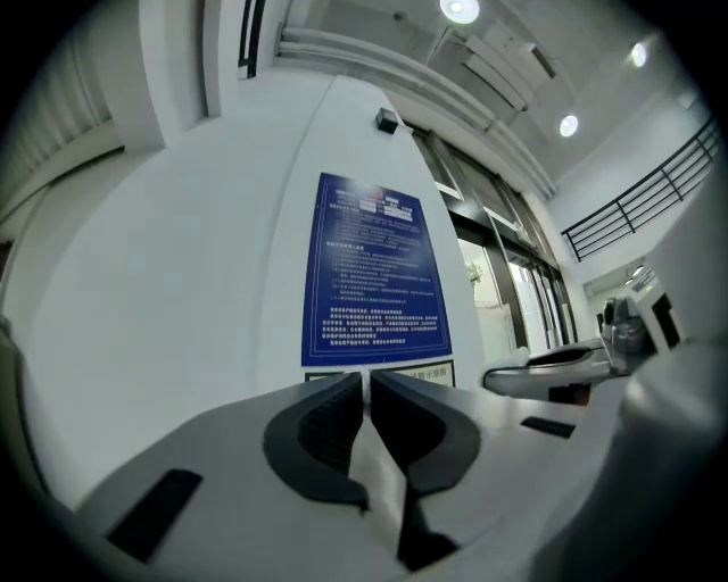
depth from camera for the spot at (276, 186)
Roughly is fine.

34 centimeters.

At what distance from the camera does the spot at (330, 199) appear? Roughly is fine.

36 centimeters.

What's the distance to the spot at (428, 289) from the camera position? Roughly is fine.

37 centimeters.

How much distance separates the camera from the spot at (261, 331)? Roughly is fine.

24 centimeters.

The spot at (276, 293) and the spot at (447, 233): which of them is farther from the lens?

The spot at (447, 233).

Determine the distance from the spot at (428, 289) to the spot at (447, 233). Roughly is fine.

23 centimeters.

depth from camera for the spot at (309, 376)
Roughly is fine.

23 centimeters.

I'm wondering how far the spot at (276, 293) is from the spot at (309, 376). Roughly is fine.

14 centimeters.

